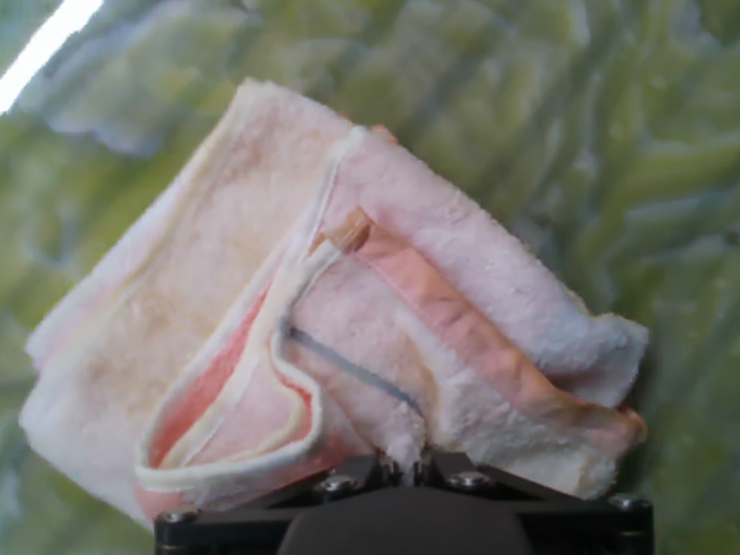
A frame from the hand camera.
Give me the depth of the cloth seen at (306, 333). Reply in plain English.
Roughly 20.4 cm.
Report the depth value at the surface at (452, 141). Reply in plain English.
29.5 cm.
How much distance separates the camera from the surface at (551, 63)? Reply in plain English.
29.5 cm.
I'm trying to tell which is farther from the camera, the surface at (691, 349) or the surface at (430, 333). Reply in plain English.
The surface at (691, 349) is more distant.
distance from camera to the surface at (463, 70)? Reply in plain English.
29.6 cm from the camera.
Which is more close to camera, the surface at (649, 168) or the surface at (347, 276)? Reply in plain English.
The surface at (347, 276) is the nearer one.
